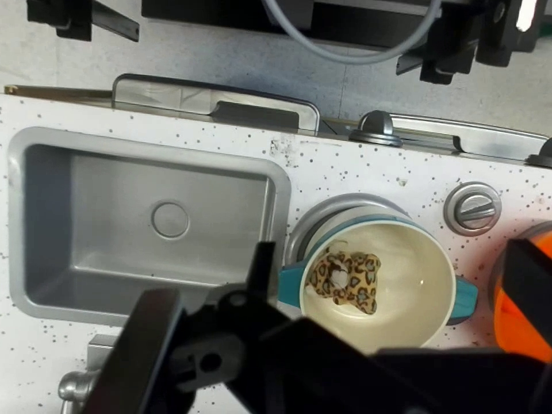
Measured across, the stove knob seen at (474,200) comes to five centimetres.
